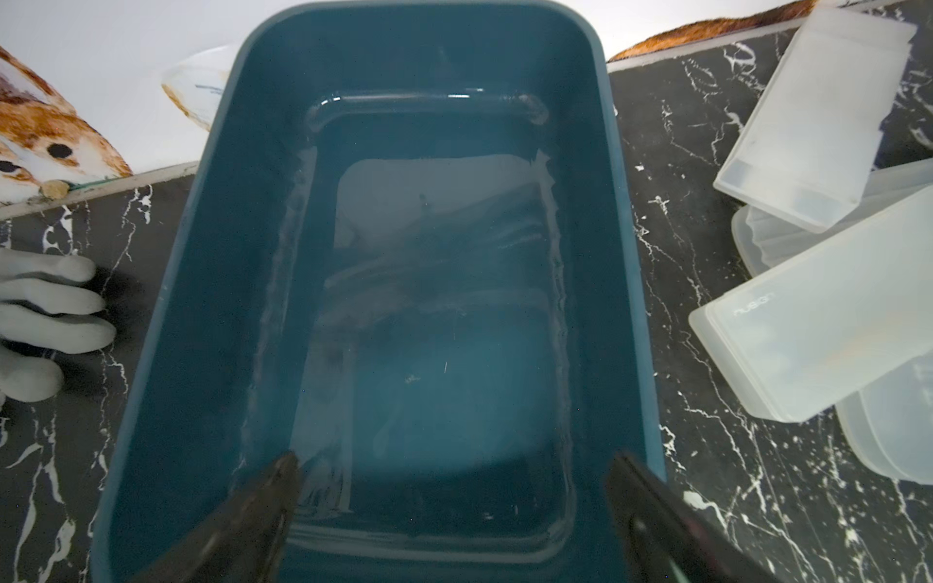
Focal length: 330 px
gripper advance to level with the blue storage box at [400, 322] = 13.7 centimetres
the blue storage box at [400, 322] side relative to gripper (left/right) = left
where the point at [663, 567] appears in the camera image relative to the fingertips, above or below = below
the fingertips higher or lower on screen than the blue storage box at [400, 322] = lower
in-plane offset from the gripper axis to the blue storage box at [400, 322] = left by 4.1 centimetres and down by 4.2 centimetres
